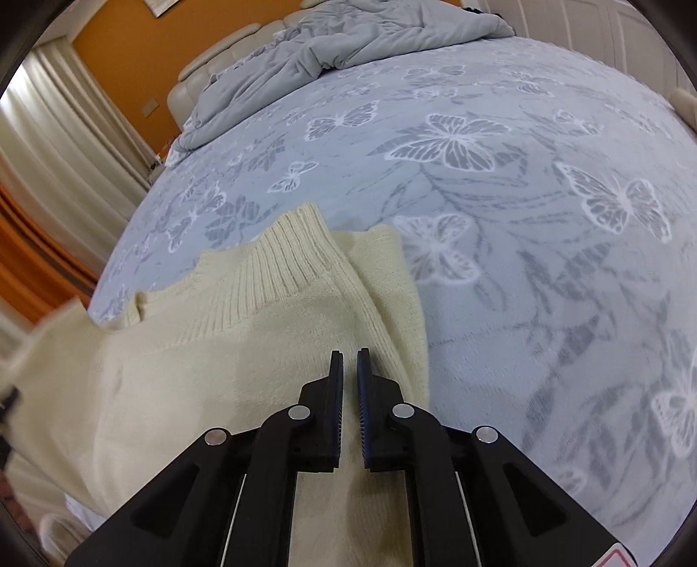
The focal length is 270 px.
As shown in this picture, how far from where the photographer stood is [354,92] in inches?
18.15

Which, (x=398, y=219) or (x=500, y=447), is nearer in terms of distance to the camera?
(x=500, y=447)

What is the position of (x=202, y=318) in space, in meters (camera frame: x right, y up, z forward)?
(-0.122, -0.020, 0.200)

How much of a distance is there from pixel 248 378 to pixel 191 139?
107.5 cm

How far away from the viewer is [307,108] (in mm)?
502

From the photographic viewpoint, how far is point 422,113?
0.973ft

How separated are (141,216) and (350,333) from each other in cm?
90.1

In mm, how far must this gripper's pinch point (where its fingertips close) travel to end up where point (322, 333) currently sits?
31

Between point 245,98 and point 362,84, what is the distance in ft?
1.79

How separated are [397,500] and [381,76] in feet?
2.39

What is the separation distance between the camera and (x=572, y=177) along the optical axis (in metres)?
0.16

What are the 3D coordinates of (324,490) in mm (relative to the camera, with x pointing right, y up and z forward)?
(-13, -96, 108)

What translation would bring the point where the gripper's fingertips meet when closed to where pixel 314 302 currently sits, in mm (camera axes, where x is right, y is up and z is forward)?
(-23, 32, 31)

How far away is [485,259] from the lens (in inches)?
6.18

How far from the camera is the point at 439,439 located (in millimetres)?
66

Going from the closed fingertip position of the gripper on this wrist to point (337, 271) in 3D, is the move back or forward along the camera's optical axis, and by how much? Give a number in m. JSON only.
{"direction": "forward", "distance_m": 0.034}

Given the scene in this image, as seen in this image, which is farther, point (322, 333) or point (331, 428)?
point (322, 333)

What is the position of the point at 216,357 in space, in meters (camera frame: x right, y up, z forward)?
(-0.096, -0.045, 0.173)

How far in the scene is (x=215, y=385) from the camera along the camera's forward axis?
16.2 centimetres

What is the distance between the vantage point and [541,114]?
0.22 metres

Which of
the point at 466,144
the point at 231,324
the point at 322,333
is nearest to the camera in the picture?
the point at 322,333

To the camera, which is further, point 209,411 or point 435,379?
point 209,411

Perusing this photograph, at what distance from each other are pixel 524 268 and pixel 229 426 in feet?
0.67

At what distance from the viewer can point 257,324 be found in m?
0.17

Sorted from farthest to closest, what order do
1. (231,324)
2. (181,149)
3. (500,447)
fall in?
(181,149) → (231,324) → (500,447)

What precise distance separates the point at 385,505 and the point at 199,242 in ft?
1.18

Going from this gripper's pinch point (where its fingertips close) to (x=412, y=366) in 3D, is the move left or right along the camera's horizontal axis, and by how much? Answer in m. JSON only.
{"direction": "right", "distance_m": 0.029}
